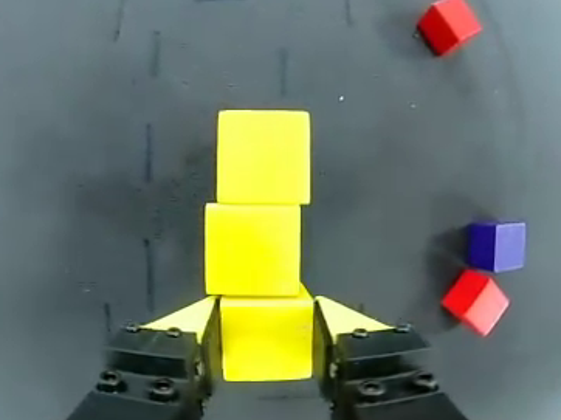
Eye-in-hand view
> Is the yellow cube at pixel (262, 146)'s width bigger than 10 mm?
yes
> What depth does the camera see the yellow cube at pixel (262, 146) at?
The camera depth at the yellow cube at pixel (262, 146) is 104 mm.
